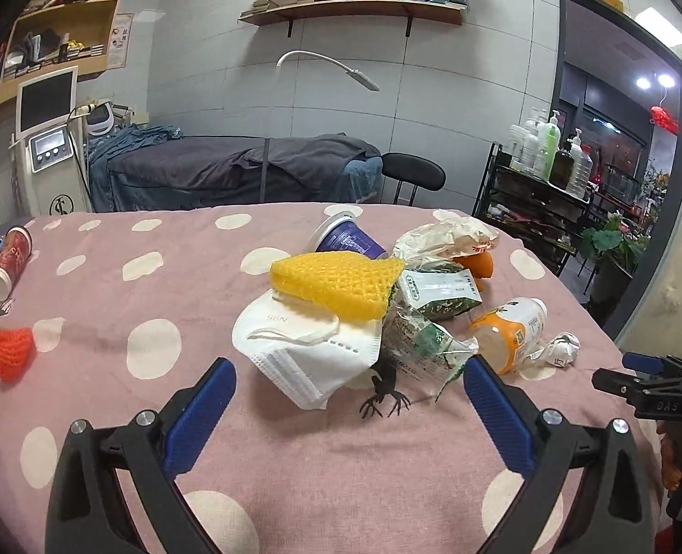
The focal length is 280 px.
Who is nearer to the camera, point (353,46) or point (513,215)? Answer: point (513,215)
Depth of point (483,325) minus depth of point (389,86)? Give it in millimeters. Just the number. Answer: -899
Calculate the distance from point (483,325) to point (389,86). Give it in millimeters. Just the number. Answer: 1324
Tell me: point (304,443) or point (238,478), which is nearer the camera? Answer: point (238,478)
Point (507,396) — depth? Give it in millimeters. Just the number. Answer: 74
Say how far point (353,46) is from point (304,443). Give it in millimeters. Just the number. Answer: 1574
